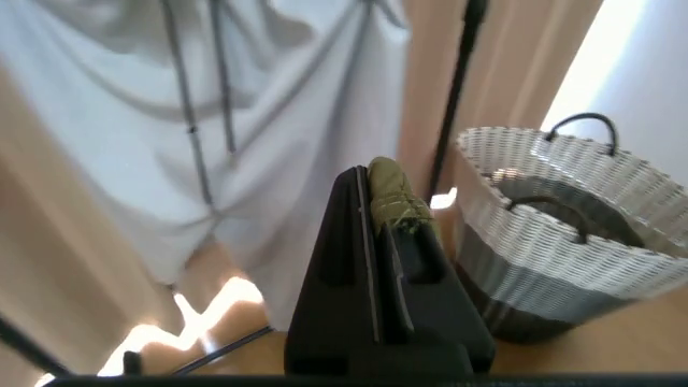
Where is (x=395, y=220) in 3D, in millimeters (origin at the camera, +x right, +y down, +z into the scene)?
(17, 8, 102)

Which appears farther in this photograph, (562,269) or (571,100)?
(571,100)

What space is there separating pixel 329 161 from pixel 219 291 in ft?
2.561

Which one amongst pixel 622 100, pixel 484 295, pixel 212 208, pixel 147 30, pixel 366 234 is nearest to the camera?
pixel 366 234

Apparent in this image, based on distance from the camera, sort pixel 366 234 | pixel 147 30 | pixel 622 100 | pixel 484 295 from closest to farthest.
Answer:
1. pixel 366 234
2. pixel 147 30
3. pixel 484 295
4. pixel 622 100

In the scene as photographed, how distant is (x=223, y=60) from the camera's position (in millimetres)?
290

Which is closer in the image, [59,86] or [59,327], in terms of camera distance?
[59,86]

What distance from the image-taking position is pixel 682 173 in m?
1.017

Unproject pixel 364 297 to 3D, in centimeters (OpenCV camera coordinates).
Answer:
(0.6, 2.3, 8.0)

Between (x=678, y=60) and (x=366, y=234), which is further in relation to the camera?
(x=678, y=60)

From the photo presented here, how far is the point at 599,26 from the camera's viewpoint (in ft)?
3.503

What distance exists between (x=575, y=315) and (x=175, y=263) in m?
0.816

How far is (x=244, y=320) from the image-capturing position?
101.3cm

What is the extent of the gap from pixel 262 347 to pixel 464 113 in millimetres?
879

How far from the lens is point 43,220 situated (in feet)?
2.122

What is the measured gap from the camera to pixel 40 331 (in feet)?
2.336

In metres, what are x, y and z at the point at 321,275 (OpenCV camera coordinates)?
(-0.004, 0.020, 0.088)

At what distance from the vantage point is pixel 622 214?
31.80 inches

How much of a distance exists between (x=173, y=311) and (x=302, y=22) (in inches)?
34.90

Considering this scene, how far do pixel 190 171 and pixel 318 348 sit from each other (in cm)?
38.7

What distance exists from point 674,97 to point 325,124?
1.173 m

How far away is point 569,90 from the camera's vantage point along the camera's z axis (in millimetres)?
1213

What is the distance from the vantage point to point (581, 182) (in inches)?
34.40
